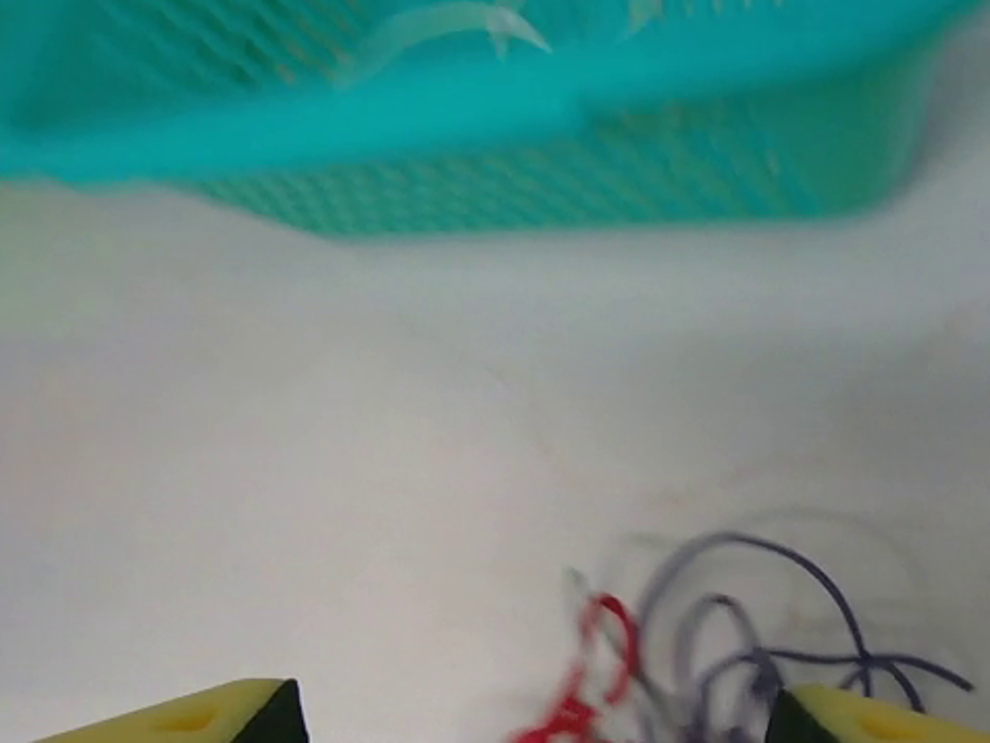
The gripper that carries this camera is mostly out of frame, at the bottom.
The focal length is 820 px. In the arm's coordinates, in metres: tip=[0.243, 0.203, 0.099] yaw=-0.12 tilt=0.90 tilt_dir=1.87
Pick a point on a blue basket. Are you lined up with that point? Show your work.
Blue basket: at (365, 82)
Where the gripper would land if it went straight down: (742, 718)
Gap right in the image ~ -0.034 m
Gap up in the image ~ 0.105 m
Image right, in the arm's axes = (cos(yaw), sin(yaw)) = (cos(-0.12), sin(-0.12)) = (0.993, -0.120)
Image up, in the arm's axes = (-sin(yaw), cos(yaw)) = (0.120, 0.993)
Move = gap right * image right + gap up * image up = -0.034 * (0.993, -0.120) + 0.105 * (0.120, 0.993) = (-0.021, 0.108) m
Goal = tip + move = (0.243, 0.203) + (-0.021, 0.108) = (0.222, 0.311) m
Length of the move = sqrt((-0.021)**2 + 0.108**2) = 0.110 m
Lined up (within 0.02 m)? 0.110 >= 0.02, so no
